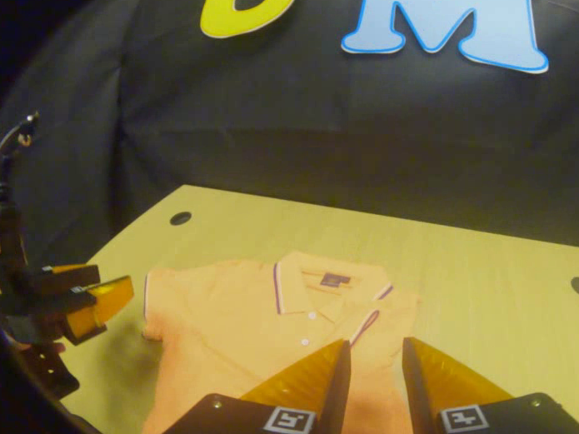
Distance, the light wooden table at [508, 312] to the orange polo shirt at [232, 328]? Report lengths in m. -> ~0.401 metres
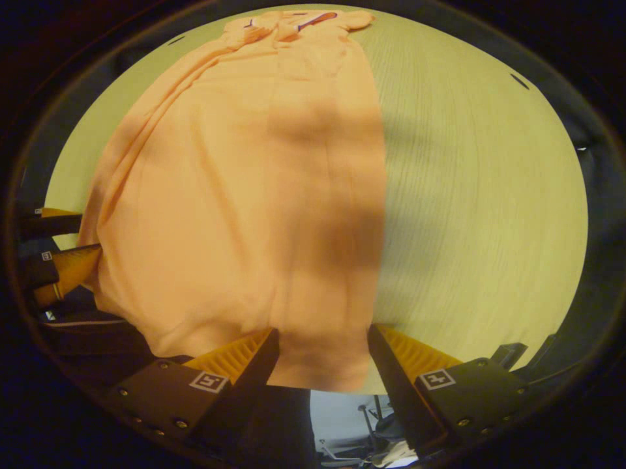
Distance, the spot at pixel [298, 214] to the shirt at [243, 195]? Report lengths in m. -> ~0.040 metres
